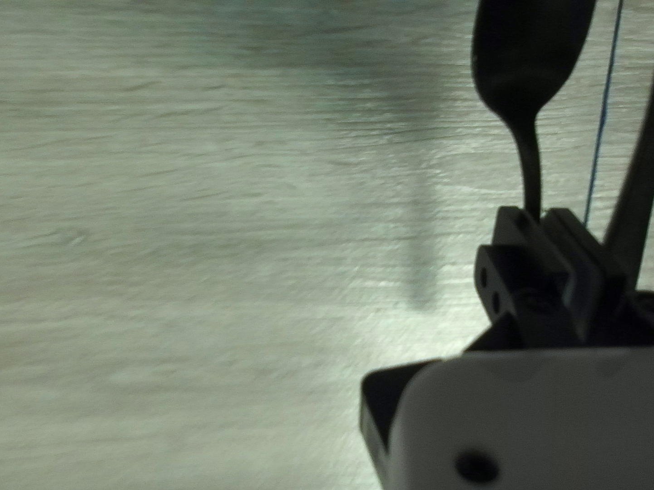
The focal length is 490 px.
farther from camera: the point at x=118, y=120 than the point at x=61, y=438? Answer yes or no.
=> no
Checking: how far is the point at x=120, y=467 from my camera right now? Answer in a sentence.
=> The point at x=120, y=467 sits 251 millimetres from the camera.
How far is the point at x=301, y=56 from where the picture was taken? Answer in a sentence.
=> Seen from the camera, the point at x=301, y=56 lies at a depth of 188 millimetres.
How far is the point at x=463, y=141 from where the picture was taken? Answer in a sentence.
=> Measured from the camera, the point at x=463, y=141 is 204 millimetres away.
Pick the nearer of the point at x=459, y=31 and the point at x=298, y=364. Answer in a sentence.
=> Looking at the point at x=459, y=31 and the point at x=298, y=364, what sits nearer the lens is the point at x=459, y=31.
